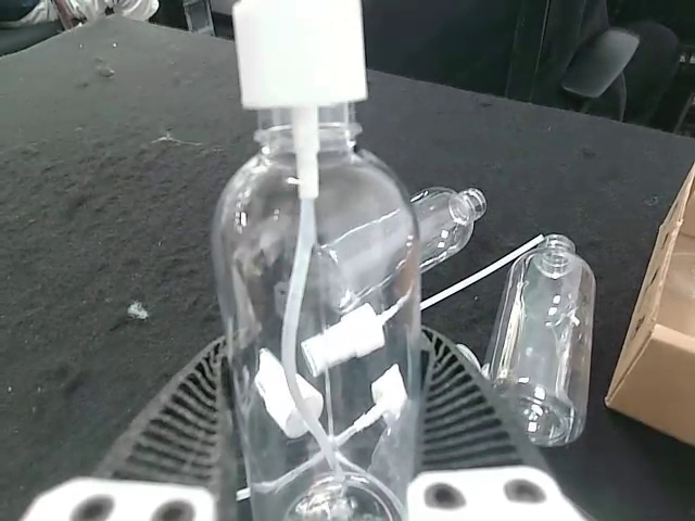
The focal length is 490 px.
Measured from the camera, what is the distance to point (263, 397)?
0.135 meters

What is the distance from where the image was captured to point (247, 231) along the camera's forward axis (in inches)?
4.99

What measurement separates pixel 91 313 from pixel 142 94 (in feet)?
0.895

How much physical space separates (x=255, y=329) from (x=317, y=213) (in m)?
0.035

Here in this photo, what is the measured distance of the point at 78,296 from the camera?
0.286 m

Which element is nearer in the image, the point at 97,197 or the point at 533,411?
the point at 533,411

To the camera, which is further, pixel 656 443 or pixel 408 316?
pixel 656 443

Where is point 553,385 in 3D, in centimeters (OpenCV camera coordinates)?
(8.6, 5.3, 20.2)

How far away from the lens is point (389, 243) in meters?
0.129

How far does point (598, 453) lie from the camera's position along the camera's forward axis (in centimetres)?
20.7

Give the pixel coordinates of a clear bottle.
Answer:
(320, 316)

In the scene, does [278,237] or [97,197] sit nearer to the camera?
[278,237]

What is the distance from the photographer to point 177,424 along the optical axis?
0.391 feet

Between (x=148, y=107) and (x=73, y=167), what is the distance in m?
0.097

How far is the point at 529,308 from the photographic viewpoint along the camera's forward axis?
23.3cm

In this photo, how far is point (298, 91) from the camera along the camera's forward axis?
0.371ft

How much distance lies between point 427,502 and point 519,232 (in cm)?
23.6

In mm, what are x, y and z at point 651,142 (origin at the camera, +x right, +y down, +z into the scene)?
(231, -84, 369)
